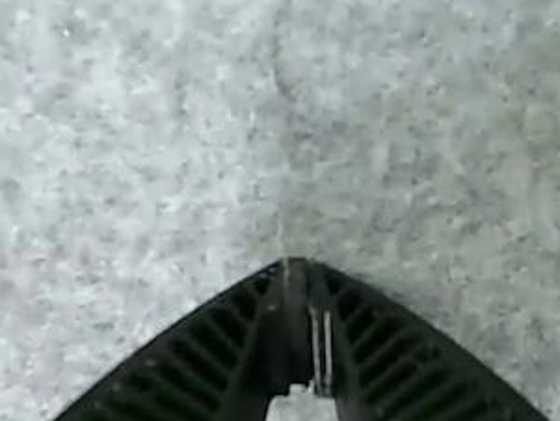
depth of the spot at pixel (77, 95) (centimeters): 12.2
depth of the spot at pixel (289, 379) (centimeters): 12.3
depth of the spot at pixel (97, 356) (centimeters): 13.5
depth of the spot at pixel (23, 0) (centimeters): 11.8
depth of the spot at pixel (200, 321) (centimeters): 11.3
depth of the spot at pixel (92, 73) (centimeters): 12.0
